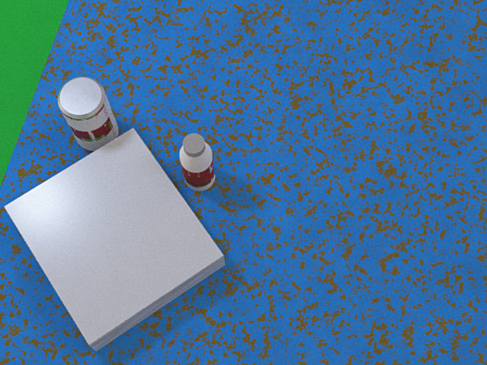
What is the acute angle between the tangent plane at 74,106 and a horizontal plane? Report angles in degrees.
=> 0°
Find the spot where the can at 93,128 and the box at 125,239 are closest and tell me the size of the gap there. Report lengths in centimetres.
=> 1.4 cm
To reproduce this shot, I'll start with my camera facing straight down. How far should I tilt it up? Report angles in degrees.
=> 21°
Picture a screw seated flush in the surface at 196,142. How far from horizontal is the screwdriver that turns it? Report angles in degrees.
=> 90°
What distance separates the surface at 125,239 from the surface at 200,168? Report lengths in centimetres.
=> 14.3 cm
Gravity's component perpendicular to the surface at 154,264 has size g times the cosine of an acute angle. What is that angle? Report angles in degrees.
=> 0°
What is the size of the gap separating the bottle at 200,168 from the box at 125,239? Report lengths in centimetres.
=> 2.2 cm
